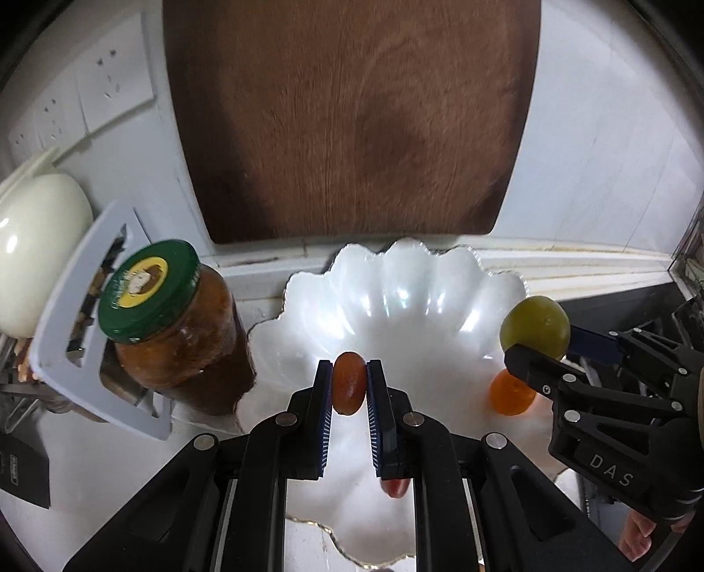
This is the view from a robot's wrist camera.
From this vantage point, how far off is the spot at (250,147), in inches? 6.4 inches.
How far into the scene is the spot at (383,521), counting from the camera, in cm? 15.1 centimeters.
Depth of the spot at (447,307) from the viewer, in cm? 27.7 centimeters.
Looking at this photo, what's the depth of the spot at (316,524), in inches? 4.7 inches.
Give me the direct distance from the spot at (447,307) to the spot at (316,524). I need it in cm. 23.7 centimeters.
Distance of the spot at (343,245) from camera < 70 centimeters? Yes.
